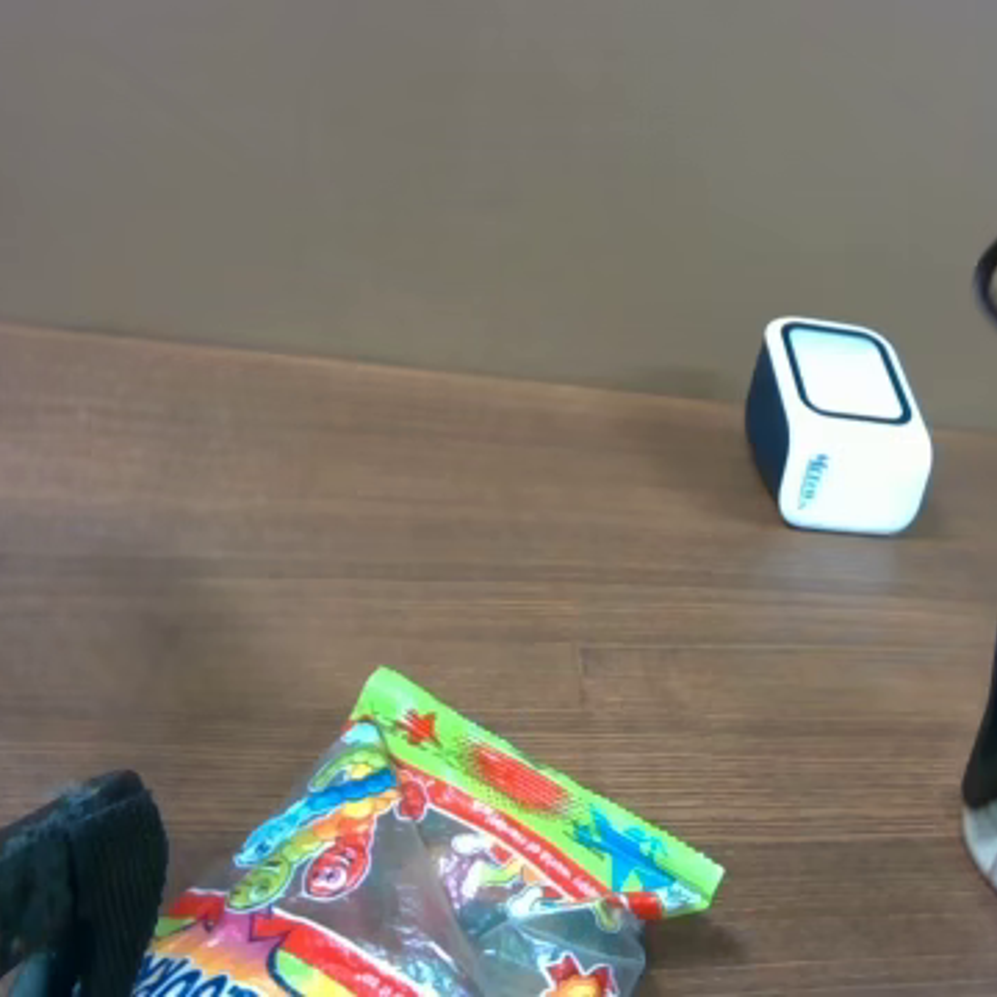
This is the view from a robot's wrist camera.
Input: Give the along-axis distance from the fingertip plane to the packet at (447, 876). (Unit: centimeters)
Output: 11.7
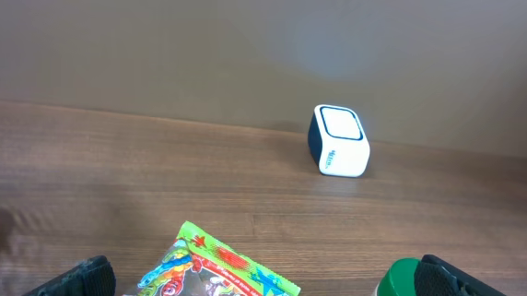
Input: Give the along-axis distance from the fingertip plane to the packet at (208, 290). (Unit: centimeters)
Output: 11.8
